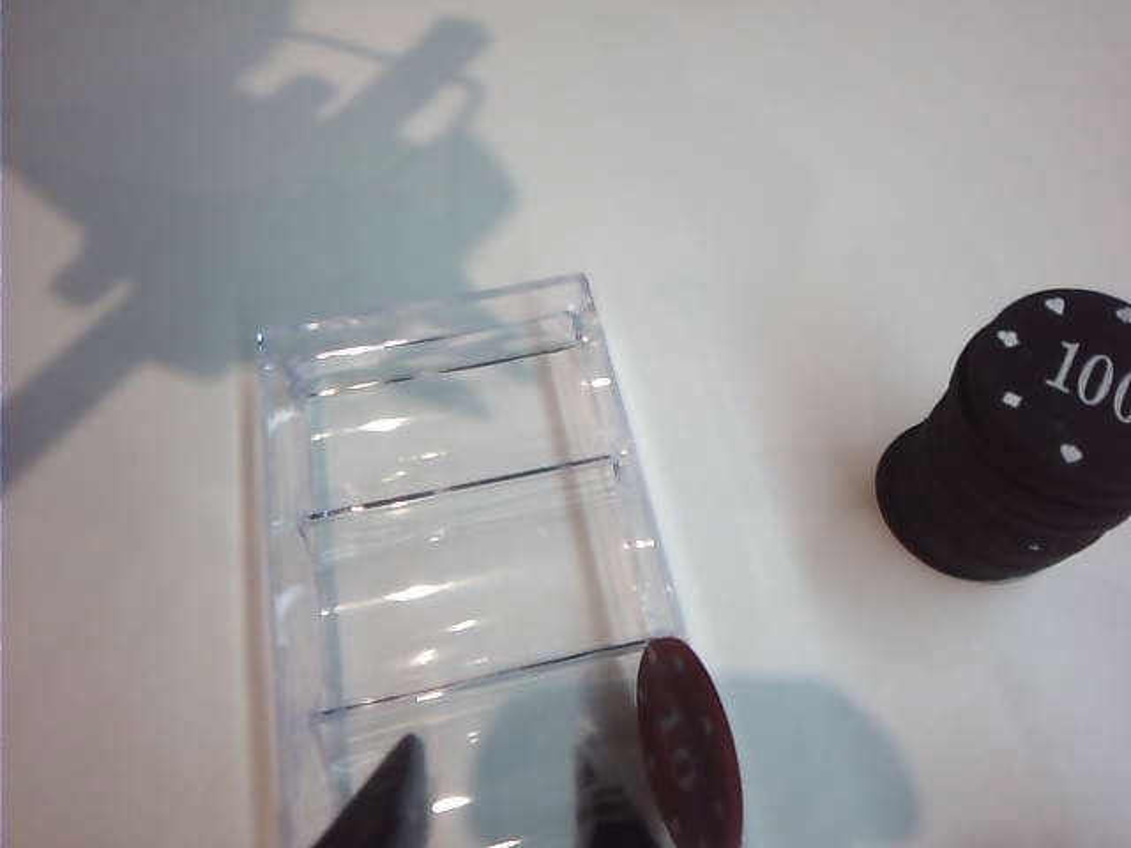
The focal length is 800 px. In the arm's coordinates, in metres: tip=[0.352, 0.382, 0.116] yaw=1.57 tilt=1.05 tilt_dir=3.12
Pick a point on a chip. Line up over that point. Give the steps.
Chip: at (688, 758)
Spot straight below the gripper: (520, 783)
Offset right in the picture ≈ 0.029 m
Offset up in the picture ≈ 0.003 m
Picture right, in the arm's axes = (cos(yaw), sin(yaw)) = (cos(1.57), sin(1.57)) = (0.001, 1.000)
Picture up, in the arm's axes = (-sin(yaw), cos(yaw)) = (-1.000, 0.001)
Move = offset right × picture right + offset up × picture up = 0.029 × (0.001, 1.000) + 0.003 × (-1.000, 0.001) = (-0.003, 0.029) m
Goal = tip + move = (0.352, 0.382) + (-0.003, 0.029) = (0.349, 0.411) m
Distance to move = √((-0.003)² + 0.029²) = 0.029 m
Lined up before the move (within 0.02 m)? 0.029 ≥ 0.02, so no
